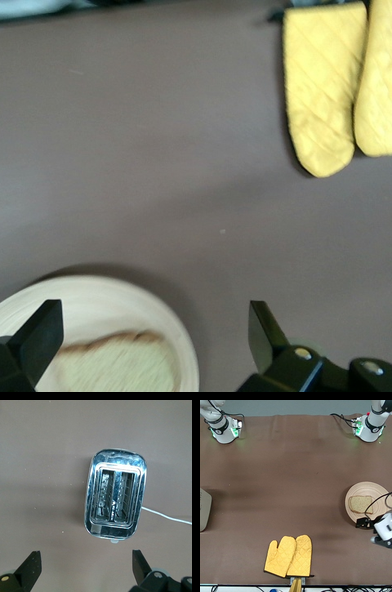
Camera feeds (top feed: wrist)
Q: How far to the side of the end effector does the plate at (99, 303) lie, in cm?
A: Roughly 8.3 cm to the left for the plate at (99, 303).
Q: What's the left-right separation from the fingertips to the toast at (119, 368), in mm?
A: Approximately 60 mm to the left.
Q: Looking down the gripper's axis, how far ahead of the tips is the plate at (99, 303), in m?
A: That'd be 0.217 m.
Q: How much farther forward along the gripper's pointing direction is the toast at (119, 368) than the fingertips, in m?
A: About 0.212 m.
